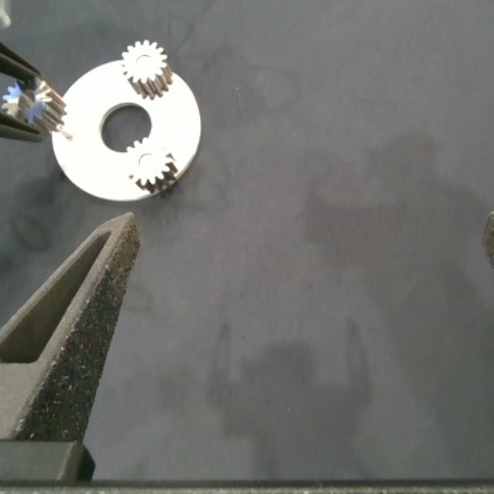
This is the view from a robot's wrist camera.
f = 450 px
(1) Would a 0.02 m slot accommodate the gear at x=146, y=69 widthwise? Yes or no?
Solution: No.
